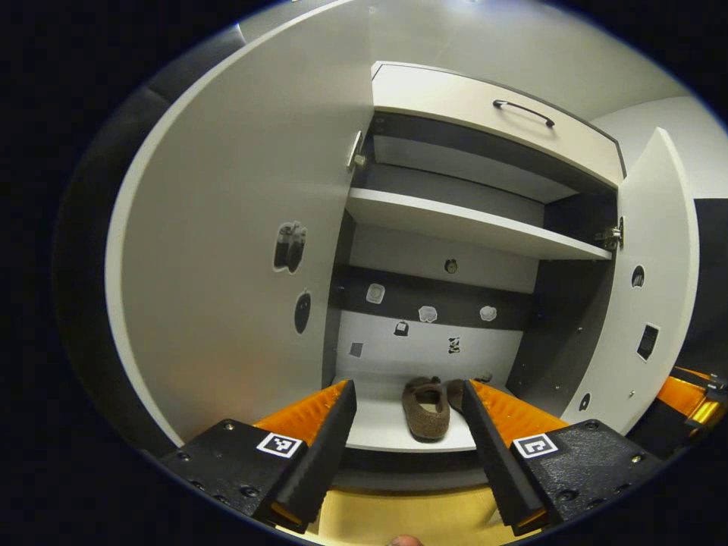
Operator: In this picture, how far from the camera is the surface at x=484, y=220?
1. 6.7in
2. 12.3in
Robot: 2.
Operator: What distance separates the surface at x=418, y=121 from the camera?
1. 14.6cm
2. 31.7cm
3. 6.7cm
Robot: 2.
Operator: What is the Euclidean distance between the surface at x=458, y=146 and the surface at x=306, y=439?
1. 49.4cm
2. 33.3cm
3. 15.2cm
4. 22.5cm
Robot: 1.
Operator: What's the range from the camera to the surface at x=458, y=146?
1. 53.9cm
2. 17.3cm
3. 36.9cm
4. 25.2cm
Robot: 3.
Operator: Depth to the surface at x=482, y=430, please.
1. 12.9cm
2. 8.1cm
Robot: 2.
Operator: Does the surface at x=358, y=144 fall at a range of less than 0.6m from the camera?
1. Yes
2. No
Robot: 1.
